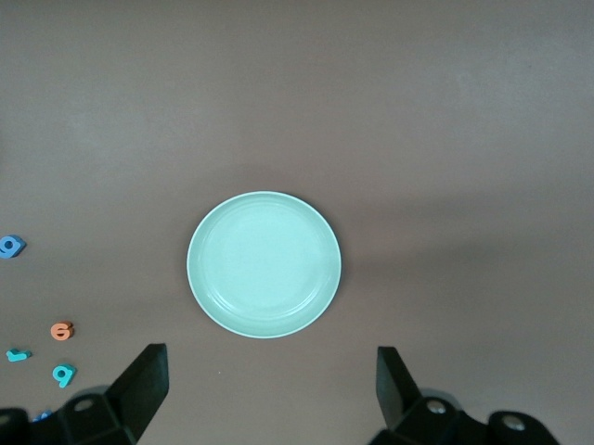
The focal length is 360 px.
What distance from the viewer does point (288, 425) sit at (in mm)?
540

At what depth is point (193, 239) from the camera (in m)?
0.452

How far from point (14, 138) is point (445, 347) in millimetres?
645

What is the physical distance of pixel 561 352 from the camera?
530 mm

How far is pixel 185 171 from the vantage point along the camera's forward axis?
46.4 cm

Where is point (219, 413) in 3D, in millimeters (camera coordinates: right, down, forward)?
(-119, 283, 533)

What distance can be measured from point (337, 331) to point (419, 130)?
29.7 centimetres

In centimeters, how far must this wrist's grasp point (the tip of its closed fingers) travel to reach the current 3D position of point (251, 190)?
32.9

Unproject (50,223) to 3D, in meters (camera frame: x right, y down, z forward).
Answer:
(-0.329, 0.000, 0.471)

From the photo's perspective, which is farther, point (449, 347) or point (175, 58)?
point (449, 347)

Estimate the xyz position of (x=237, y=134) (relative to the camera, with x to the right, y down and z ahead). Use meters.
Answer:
(-0.079, -0.114, 0.457)

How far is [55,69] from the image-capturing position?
1.429ft

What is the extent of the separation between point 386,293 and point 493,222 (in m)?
0.176

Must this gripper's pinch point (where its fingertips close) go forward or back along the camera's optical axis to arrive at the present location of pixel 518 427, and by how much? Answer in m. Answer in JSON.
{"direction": "back", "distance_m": 0.071}

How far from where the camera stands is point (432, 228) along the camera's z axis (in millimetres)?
489

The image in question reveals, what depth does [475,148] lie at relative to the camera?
0.470 m

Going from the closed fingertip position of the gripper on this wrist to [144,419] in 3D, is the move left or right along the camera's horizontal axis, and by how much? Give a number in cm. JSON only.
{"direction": "left", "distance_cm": 4.4}

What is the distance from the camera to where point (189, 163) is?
46.2cm

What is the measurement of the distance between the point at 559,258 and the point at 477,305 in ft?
0.431

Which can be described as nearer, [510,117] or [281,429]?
[510,117]

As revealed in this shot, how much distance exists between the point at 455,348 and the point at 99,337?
512 millimetres

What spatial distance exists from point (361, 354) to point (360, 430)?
12.9 cm

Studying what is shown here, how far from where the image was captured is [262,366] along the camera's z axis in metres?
0.520

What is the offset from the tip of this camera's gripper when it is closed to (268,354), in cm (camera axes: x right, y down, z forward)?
(-3.3, 12.9, 35.3)

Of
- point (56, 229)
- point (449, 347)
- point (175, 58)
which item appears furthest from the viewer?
point (449, 347)

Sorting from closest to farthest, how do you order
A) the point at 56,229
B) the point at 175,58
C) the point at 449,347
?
the point at 175,58 → the point at 56,229 → the point at 449,347
